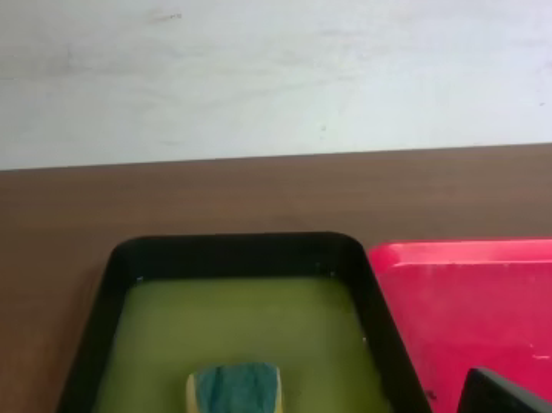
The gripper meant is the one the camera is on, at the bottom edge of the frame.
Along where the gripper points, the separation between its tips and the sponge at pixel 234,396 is 12.8 centimeters.
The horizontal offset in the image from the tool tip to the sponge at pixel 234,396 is 1.0 centimeters right.
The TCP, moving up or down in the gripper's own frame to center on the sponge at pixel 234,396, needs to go 13.0 centimeters down.
